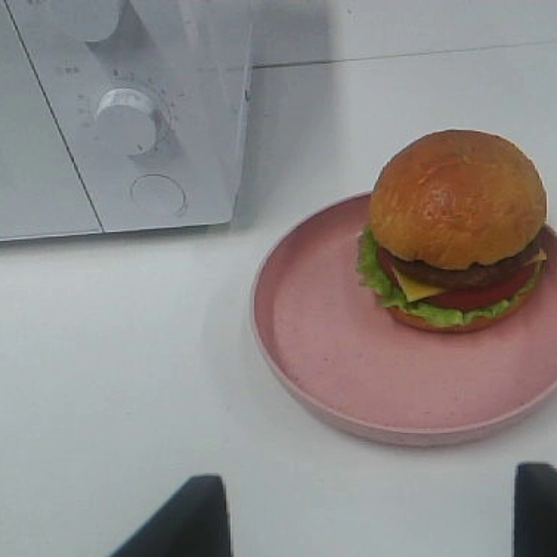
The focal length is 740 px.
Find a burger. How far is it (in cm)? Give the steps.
Pixel: (452, 257)
Opposite edges: (452, 130), (452, 331)
Size in pixels = 331 - 130 = 201 px
Real size ≈ 11.6 cm
Depth = focal length · real size / size in pixels = 740 · 11.6 / 201 = 42.7 cm
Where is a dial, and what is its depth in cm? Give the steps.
Pixel: (127, 111)
Opposite edges: (95, 121), (161, 121)
Size in pixels = 161 - 95 = 66 px
Real size ≈ 3.8 cm
Depth = focal length · real size / size in pixels = 740 · 3.8 / 66 = 42.6 cm
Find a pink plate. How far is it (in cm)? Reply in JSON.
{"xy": [383, 380], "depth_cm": 44.1}
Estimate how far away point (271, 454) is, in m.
0.419
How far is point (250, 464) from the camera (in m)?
0.415
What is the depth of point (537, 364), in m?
0.436
